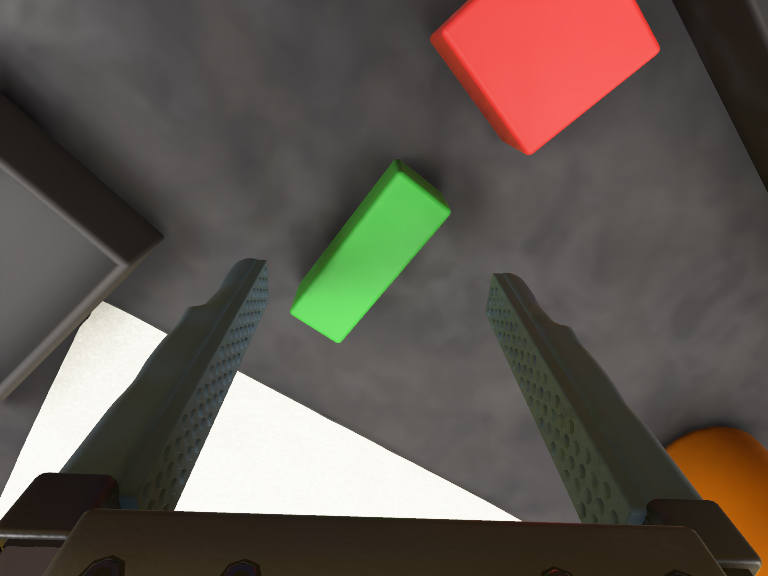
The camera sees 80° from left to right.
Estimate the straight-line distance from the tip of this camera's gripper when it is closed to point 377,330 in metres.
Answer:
0.060

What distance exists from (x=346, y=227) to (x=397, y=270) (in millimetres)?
29

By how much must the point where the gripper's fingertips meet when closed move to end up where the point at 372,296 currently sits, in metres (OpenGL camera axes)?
(-0.003, -0.004, -0.017)

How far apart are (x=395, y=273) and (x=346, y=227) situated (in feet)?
0.096

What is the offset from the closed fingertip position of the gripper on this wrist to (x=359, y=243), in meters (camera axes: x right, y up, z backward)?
(-0.008, 0.017, -0.007)

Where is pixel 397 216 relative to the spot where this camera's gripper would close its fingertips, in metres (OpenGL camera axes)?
(0.007, 0.026, -0.002)

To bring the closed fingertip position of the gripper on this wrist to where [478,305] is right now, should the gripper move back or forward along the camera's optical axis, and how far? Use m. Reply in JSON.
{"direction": "forward", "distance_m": 0.051}

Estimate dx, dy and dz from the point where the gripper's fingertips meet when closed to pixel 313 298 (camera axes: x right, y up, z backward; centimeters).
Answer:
(-2.7, -0.5, -1.7)

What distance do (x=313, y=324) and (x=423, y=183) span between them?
73 mm

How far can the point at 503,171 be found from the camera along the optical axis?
0.629 feet

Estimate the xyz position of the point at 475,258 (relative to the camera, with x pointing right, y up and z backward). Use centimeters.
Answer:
(4.2, 1.3, -20.9)

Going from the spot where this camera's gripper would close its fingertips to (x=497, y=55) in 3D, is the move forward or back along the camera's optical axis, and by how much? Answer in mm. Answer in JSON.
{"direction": "back", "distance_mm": 27}

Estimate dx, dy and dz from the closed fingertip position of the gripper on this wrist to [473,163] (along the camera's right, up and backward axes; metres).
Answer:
(0.039, 0.051, -0.022)

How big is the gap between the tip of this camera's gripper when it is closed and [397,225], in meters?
0.024

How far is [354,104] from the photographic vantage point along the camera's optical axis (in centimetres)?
18.0

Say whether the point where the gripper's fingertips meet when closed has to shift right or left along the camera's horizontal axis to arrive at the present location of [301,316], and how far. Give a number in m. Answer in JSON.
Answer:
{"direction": "left", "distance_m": 0.032}

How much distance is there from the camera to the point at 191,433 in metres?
0.094

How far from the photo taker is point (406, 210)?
0.170 m

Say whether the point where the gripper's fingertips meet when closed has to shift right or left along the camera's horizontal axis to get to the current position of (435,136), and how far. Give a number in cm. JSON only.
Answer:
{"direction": "right", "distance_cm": 2.3}

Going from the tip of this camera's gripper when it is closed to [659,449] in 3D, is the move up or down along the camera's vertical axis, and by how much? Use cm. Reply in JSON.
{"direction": "down", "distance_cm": 3.2}
